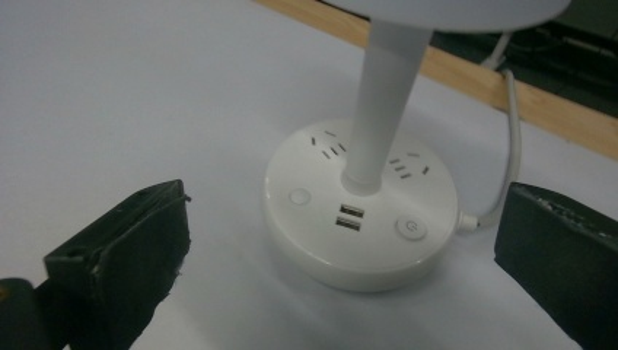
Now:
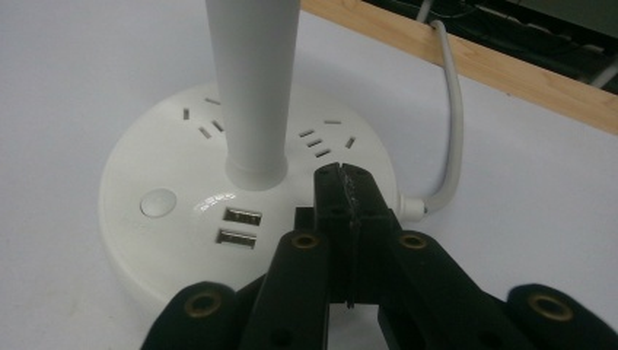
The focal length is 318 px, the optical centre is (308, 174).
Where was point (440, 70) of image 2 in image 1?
[505, 117]
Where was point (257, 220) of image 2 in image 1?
[360, 214]
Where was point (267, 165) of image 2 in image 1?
[371, 180]
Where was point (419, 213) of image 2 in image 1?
[472, 226]
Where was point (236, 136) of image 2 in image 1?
[356, 160]
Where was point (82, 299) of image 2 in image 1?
[244, 251]
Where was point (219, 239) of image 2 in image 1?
[337, 223]
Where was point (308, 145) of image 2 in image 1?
[395, 169]
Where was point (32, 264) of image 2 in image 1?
[215, 226]
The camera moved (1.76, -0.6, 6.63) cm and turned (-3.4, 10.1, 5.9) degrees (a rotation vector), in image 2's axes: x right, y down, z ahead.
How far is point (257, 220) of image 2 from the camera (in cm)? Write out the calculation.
Match in image 1: (360, 214)
Lens distortion: small
Corrected for the turn = (360, 214) rotated by (3.4, -10.1, -5.9) degrees = (306, 192)
Disparity in x = 306 - 257 = 49 px
Pixels from centre = 306 - 308 = -2 px
Depth = (focal length × move right - pixels from centre × move ahead) / disparity = (318 × 1.76 - (-2) × 6.63) / 49 = (559.68 - (-13.26)) / 49 = 572.94 / 49 = 11.7 cm
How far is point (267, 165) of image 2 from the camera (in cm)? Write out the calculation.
Match in image 1: (371, 180)
Lens distortion: small
Corrected for the turn = (371, 180) rotated by (3.4, -10.1, -5.9) degrees = (314, 158)
Disparity in x = 314 - 267 = 47 px
Pixels from centre = 314 - 308 = 6 px
Depth = (focal length × move right - pixels from centre × move ahead) / disparity = (318 × 1.76 - 6 × 6.63) / 47 = (559.68 - 39.78) / 47 = 519.9 / 47 = 11.1 cm
